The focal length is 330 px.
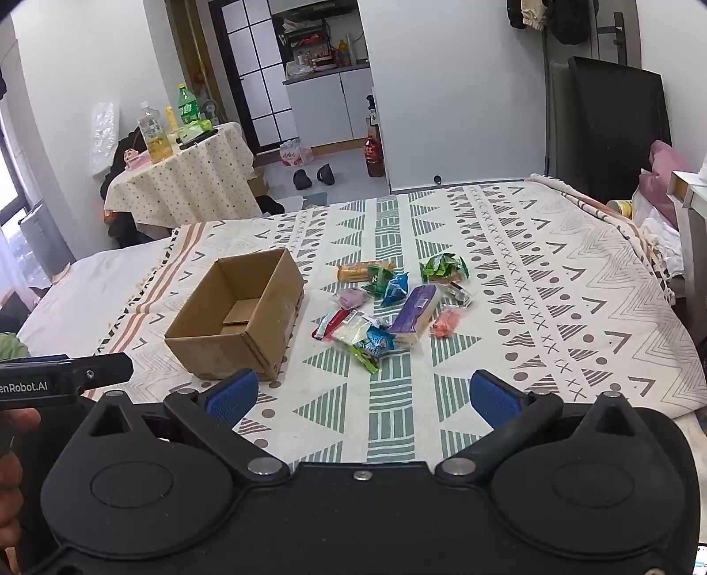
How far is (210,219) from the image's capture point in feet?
3.435

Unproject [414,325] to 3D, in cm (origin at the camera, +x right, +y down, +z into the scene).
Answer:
(6.9, 4.7, 43.8)

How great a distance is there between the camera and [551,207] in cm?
62.7

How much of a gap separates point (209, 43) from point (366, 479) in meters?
3.814

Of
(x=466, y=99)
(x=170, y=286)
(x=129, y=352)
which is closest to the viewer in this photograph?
(x=129, y=352)

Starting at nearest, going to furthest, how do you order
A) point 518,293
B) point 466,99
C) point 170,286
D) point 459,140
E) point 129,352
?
point 518,293 → point 129,352 → point 170,286 → point 466,99 → point 459,140

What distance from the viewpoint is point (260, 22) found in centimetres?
231.0

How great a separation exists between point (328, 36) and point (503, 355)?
126.64 inches

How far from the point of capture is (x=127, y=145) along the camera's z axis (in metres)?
1.314

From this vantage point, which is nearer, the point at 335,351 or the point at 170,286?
the point at 335,351

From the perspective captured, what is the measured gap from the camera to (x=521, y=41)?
3.726 ft

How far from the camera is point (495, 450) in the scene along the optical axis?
0.198 ft

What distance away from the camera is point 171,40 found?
4.323ft

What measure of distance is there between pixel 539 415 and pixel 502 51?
176.6 centimetres

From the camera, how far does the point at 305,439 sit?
1.191ft

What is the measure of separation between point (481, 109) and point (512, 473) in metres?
1.777

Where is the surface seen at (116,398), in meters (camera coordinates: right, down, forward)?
(-0.070, 0.031, 0.071)

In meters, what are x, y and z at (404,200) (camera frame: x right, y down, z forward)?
(0.104, -0.223, 0.795)

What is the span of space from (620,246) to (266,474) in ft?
2.049

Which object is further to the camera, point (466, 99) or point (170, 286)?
point (466, 99)

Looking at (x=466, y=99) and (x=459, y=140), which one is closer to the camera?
(x=466, y=99)

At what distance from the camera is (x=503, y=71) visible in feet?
4.158

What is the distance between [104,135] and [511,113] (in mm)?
2254
